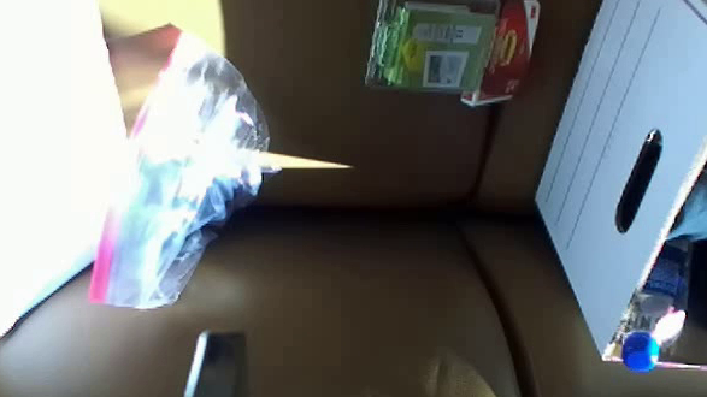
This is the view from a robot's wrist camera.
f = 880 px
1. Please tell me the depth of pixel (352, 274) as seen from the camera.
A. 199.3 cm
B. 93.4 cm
B
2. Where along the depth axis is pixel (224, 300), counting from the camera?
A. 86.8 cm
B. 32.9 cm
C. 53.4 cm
A
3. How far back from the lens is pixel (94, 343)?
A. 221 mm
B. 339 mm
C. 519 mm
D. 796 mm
D
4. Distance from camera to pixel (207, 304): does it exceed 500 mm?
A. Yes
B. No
A
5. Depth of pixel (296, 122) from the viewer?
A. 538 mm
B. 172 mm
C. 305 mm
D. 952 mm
D
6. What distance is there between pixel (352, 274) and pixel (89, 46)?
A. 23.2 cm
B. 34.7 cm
B
